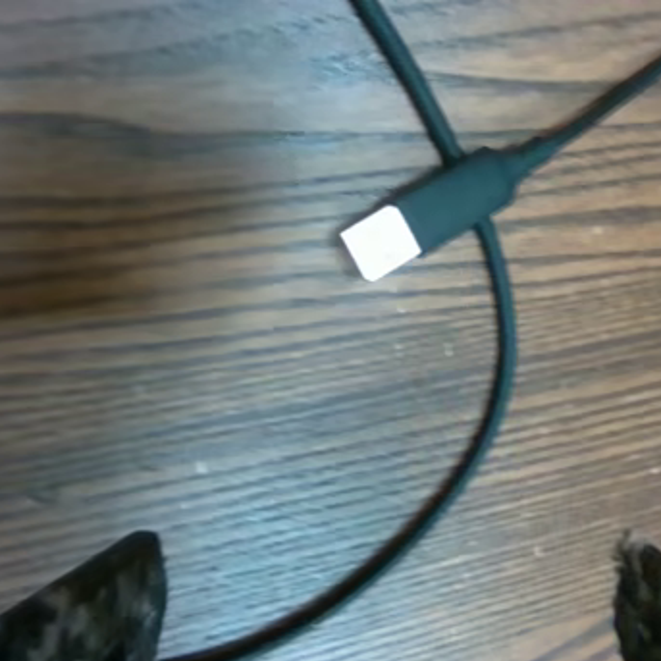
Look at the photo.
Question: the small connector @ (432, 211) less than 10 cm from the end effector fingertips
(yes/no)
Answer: Yes.

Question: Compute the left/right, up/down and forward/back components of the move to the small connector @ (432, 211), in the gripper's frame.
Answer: 0.8 cm to the right, 4.0 cm up, 6.2 cm forward.

